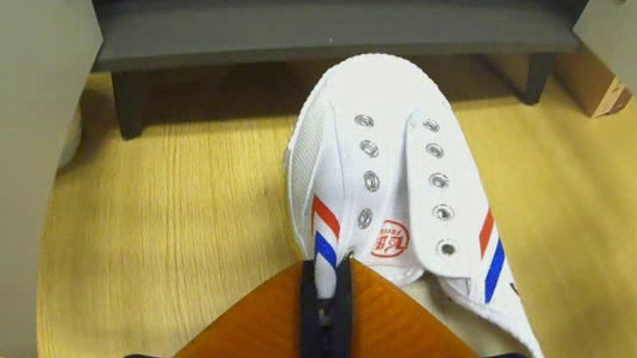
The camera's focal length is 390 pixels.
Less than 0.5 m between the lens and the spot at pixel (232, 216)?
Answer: Yes.
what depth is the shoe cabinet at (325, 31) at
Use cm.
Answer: I'd estimate 27.5 cm.
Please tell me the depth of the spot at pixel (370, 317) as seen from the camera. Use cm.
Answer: It's 10.9 cm away.
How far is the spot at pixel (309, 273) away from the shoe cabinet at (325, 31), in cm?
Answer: My estimate is 21.9 cm.
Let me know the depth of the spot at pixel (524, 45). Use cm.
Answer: It's roughly 30.3 cm from the lens.
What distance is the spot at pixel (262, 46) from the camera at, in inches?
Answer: Estimated at 10.2 in.
